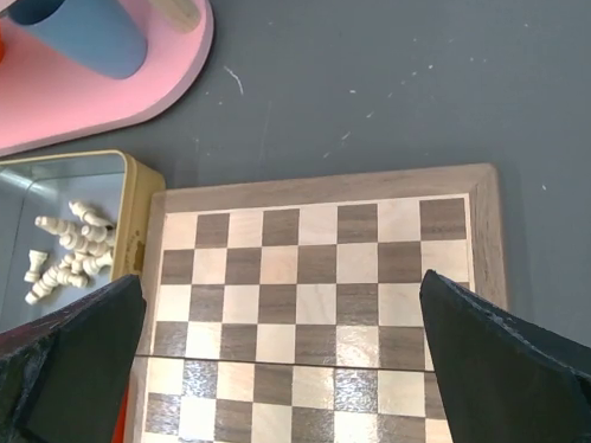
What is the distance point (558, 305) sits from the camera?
12.30 inches

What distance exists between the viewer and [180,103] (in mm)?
467

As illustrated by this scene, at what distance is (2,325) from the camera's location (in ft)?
1.541

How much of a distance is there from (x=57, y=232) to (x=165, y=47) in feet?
0.686

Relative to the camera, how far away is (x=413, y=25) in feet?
1.320

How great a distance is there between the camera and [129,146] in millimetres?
476

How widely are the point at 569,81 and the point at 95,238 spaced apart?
1.352 ft

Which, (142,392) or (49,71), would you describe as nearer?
(142,392)

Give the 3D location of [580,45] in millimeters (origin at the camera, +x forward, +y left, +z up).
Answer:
(350, -218, 134)

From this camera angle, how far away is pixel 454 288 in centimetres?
12.4

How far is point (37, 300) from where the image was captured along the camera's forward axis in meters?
0.452

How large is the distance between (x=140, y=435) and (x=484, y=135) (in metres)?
0.358

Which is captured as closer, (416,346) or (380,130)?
(416,346)

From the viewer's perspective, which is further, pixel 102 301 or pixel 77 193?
pixel 77 193

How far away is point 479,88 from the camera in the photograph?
0.369 meters

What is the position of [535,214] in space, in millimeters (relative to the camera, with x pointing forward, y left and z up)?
(332, -173, 5)

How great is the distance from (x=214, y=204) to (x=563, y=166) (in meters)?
0.271

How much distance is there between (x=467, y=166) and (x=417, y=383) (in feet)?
0.508

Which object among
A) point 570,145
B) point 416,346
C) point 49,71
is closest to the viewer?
point 416,346

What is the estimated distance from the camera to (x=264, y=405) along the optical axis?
337 mm

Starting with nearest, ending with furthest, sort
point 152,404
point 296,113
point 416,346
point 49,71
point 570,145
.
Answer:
point 416,346 < point 570,145 < point 152,404 < point 296,113 < point 49,71

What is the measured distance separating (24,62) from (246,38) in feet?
0.877

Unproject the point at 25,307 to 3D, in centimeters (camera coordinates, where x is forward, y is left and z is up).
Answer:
(46.6, 27.4, -8.7)
